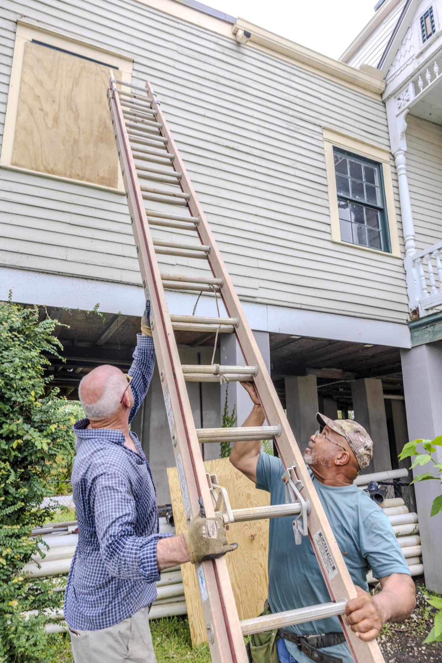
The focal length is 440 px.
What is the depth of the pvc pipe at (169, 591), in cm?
409.8
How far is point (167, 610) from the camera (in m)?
4.043
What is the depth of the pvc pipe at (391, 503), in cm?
617.6
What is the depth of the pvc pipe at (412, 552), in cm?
574.2
